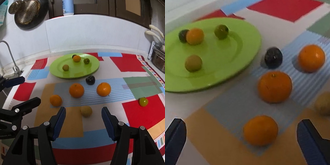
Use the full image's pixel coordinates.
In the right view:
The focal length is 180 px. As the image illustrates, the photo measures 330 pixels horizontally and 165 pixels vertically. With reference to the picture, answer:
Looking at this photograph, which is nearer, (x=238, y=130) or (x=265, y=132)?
(x=265, y=132)

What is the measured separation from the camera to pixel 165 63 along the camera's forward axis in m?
0.302

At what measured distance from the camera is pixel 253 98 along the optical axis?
0.770 ft

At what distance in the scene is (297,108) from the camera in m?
0.214

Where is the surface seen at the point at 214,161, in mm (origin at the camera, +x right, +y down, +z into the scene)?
(-34, 83, 177)

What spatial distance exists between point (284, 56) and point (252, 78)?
0.072 metres

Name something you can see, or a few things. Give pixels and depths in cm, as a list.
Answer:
- tan fruit (326, 103): 18.9 cm
- dark fruit (273, 57): 25.6 cm
- green plate (243, 48): 29.9 cm

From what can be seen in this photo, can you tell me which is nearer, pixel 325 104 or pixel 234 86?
pixel 325 104

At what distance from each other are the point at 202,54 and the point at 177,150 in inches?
9.55

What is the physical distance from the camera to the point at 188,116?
0.224 metres

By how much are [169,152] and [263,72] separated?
201 mm

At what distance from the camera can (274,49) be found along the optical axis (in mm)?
263

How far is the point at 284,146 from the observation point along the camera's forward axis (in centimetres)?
18.1

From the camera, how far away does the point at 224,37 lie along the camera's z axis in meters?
0.338

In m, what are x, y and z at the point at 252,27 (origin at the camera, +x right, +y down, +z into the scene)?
(0.010, -0.105, 0.333)

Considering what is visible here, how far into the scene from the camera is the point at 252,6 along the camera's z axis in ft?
1.498

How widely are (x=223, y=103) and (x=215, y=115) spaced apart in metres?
0.019

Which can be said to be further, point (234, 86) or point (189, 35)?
point (189, 35)
